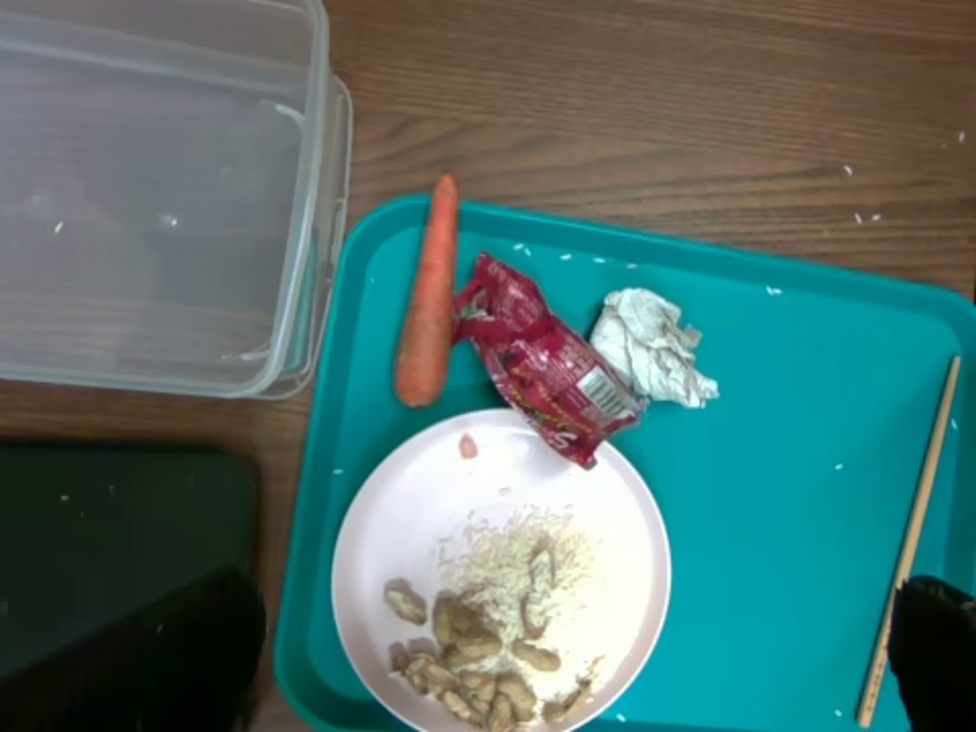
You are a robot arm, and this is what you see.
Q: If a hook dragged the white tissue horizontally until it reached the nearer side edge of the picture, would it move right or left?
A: Right
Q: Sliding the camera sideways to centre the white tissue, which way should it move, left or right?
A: Right
